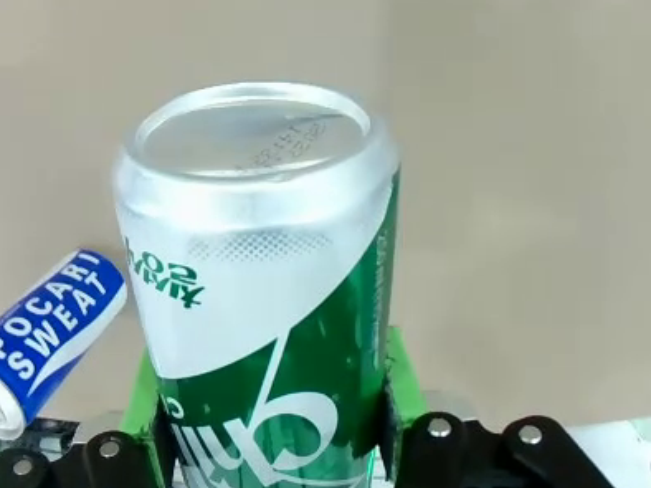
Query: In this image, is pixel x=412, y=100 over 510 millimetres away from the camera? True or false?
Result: false
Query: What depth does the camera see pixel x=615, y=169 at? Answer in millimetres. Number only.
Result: 299
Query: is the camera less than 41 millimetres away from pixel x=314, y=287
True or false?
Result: false
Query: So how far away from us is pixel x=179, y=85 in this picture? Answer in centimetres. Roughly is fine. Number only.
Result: 31
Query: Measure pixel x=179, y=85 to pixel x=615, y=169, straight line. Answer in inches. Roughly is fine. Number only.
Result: 10
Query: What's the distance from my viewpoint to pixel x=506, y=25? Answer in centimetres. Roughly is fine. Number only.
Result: 28
